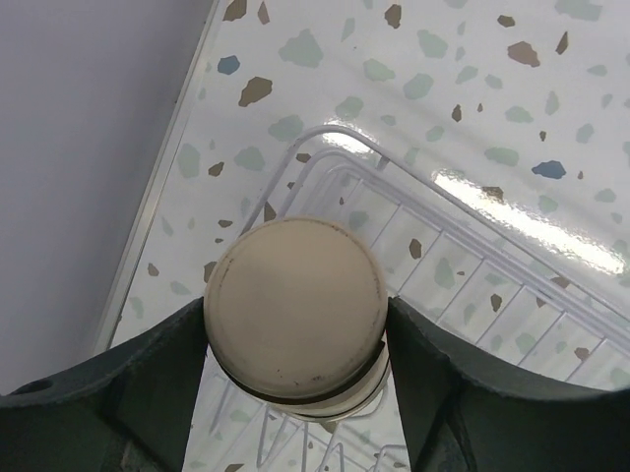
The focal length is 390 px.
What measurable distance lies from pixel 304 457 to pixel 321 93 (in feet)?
0.895

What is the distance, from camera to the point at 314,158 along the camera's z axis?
260 mm

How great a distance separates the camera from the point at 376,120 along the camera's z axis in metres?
0.249

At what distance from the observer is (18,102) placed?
18.8cm

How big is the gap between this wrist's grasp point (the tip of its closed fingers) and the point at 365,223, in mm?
126

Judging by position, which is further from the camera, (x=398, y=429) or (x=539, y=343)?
(x=398, y=429)

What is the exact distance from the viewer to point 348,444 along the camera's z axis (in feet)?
0.968

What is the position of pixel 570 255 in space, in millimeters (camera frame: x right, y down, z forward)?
(162, 10, 247)

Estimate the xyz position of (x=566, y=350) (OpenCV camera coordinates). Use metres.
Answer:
(0.167, 0.076, 0.258)

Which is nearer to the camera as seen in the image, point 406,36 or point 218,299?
point 218,299

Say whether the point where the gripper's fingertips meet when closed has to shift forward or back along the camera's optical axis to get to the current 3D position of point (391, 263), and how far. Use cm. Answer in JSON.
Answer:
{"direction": "forward", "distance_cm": 11.6}

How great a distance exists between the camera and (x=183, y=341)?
0.117 meters

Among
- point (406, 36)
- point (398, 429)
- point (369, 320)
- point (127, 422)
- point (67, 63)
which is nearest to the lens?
point (127, 422)

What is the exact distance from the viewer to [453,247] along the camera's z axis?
0.842 feet

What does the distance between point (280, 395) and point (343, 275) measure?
0.142 ft

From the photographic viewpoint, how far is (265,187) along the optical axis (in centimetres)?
26.8

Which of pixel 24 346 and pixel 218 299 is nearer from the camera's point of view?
pixel 218 299

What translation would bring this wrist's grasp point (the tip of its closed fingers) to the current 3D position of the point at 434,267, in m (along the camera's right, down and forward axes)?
(0.085, -0.005, 0.113)

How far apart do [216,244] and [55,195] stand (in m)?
0.104

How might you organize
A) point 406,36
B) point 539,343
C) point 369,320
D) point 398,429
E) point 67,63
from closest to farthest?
point 369,320, point 67,63, point 406,36, point 539,343, point 398,429

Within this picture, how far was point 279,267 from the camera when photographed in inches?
5.22

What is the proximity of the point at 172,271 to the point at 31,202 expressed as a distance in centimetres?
10.1

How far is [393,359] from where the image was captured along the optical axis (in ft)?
0.435

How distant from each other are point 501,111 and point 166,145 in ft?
0.745

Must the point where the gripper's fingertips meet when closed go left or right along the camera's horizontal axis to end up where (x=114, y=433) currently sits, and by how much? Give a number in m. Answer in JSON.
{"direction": "left", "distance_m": 0.034}

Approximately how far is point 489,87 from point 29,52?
250 mm

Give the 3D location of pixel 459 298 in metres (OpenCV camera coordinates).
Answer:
(0.094, 0.041, 0.262)
